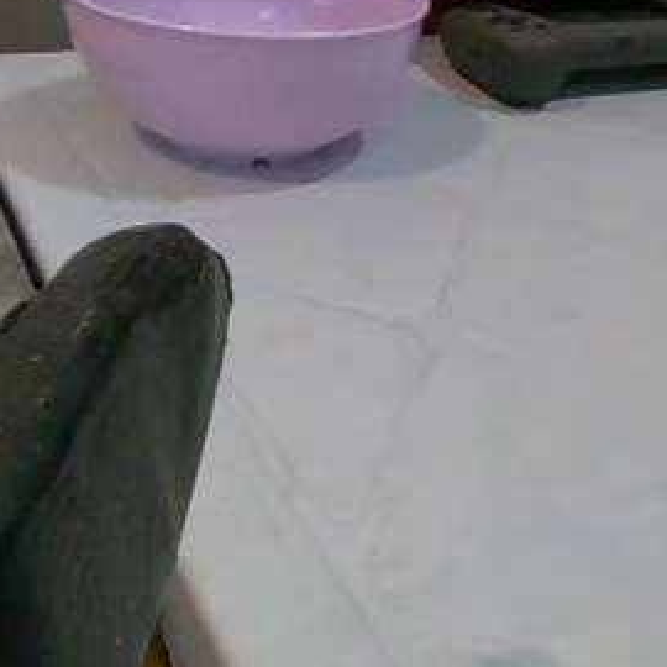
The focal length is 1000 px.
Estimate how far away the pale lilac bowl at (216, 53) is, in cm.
37.8
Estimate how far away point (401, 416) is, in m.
0.271
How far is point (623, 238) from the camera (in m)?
0.393
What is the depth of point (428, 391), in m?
0.283
